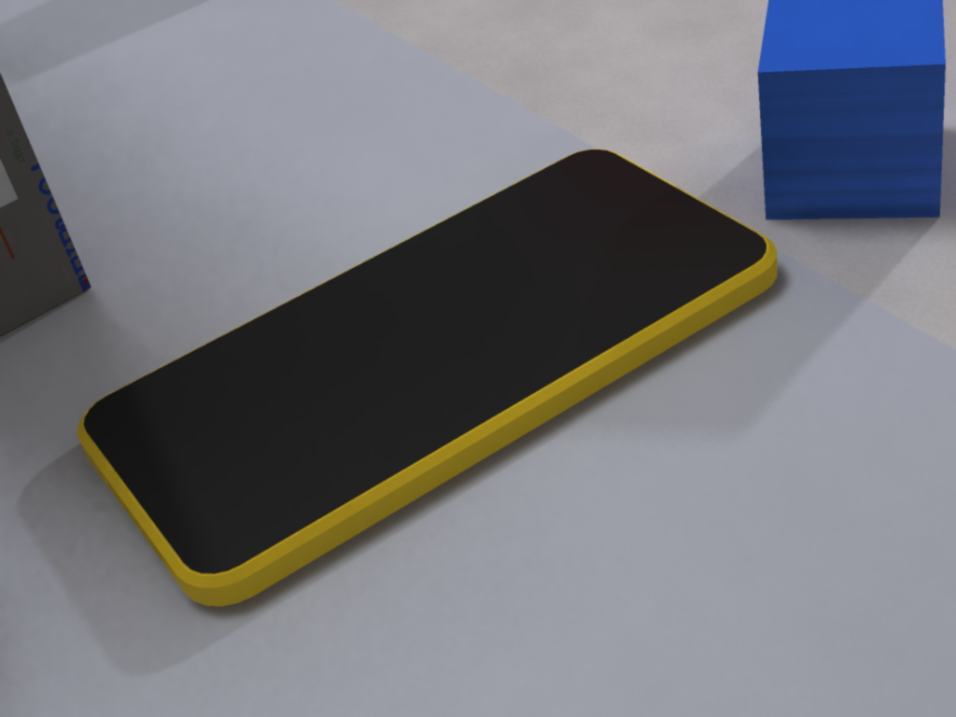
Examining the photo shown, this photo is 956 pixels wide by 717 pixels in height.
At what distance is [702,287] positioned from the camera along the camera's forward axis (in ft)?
0.976

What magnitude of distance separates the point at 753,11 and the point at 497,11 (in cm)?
7.8

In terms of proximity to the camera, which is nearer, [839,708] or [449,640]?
[839,708]

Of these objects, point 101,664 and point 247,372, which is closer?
point 101,664

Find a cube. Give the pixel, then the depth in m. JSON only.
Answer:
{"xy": [852, 108], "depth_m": 0.304}

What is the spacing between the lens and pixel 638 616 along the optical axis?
244 millimetres

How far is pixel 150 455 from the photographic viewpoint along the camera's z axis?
286 mm

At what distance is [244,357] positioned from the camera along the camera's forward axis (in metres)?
0.306

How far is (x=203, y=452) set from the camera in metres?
0.284

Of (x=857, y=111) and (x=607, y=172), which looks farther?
(x=607, y=172)

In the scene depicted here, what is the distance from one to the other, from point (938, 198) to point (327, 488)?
0.491 ft

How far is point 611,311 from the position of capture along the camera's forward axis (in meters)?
0.297

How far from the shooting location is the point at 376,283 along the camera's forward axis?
0.319m

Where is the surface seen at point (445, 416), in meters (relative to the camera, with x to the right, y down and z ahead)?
(-0.006, 0.011, 0.280)

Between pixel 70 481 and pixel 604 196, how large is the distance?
135 millimetres

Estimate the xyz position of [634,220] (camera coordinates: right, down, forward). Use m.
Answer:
(0.035, -0.031, 0.321)

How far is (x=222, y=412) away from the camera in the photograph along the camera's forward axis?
11.53 inches
